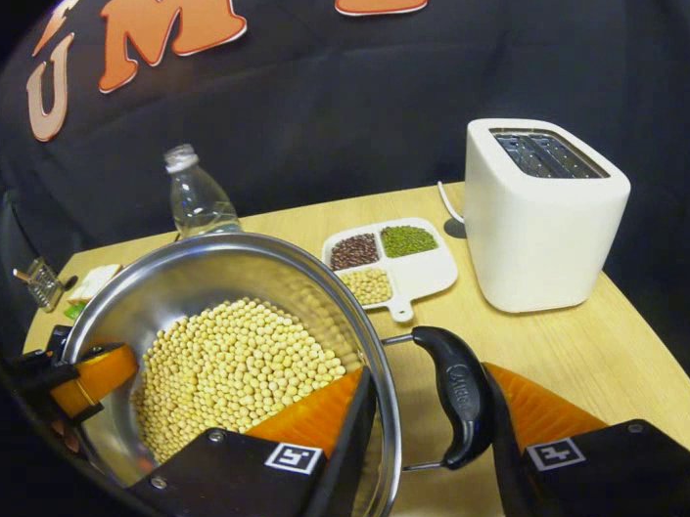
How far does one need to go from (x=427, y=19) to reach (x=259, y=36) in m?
0.302

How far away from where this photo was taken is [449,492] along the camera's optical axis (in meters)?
0.175

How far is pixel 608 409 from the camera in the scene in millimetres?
177

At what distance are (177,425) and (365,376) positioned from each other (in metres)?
0.161

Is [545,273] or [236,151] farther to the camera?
[236,151]

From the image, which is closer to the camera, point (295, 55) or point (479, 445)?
point (479, 445)

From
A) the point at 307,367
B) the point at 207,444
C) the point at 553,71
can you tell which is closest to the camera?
the point at 207,444

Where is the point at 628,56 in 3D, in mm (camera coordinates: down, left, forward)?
(-540, -601, 366)

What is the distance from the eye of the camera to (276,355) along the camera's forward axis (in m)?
0.207

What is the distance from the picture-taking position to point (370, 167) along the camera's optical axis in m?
0.633

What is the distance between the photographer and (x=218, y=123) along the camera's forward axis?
0.552 meters

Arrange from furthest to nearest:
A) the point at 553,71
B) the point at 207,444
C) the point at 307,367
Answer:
the point at 553,71 > the point at 307,367 > the point at 207,444

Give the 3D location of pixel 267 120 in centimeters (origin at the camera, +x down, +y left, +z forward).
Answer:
(-29.4, 16.0, 55.7)

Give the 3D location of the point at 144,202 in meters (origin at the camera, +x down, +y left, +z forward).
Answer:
(-0.144, 0.492, 0.653)

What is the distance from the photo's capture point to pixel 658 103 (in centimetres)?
40.5

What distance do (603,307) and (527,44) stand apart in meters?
0.570

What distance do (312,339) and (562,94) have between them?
709mm

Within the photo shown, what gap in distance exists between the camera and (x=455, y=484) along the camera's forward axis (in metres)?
0.180

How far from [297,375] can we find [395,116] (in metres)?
0.549

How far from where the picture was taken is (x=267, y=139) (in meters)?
0.584

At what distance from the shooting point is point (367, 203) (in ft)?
1.904

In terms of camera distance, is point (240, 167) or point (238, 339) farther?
point (240, 167)

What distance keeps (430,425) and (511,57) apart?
68.8 cm
